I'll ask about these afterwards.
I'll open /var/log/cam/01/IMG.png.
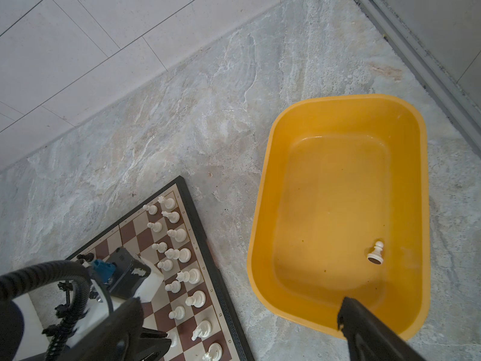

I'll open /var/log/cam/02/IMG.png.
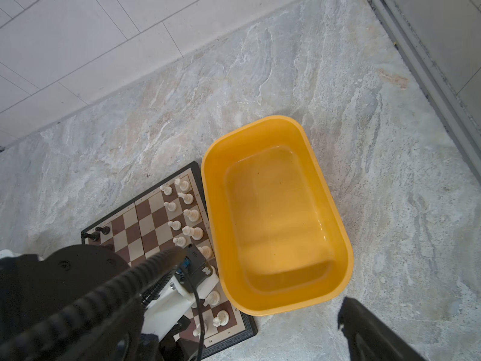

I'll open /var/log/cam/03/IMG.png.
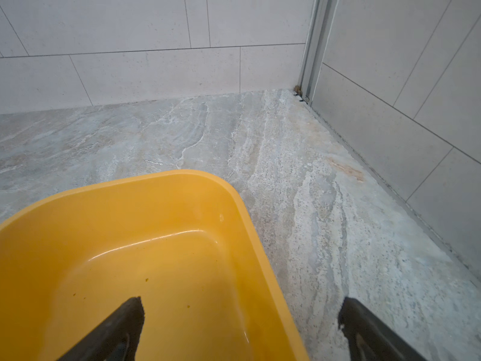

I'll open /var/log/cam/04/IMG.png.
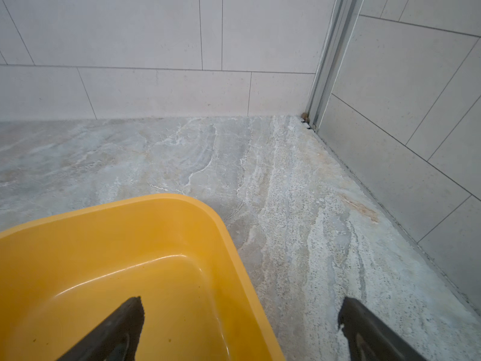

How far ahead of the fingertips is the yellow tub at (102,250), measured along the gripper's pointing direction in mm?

67 mm

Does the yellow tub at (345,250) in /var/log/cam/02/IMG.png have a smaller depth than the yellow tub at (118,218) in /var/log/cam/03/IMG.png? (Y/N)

N

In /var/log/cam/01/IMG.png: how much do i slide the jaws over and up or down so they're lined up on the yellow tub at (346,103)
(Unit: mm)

Right 137 mm, up 69 mm

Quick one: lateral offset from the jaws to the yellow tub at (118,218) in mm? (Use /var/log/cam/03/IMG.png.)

Left 102 mm

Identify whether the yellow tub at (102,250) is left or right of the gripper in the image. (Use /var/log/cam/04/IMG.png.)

Left

